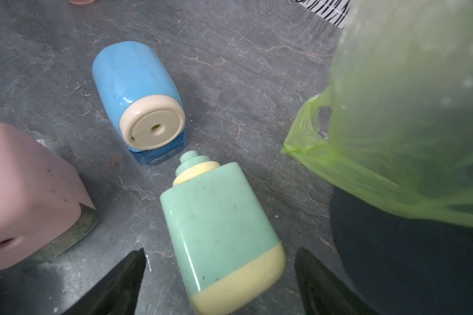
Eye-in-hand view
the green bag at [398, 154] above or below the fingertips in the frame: Above.
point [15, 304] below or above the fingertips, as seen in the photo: Below.
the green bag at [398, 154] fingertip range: 0.089 meters.
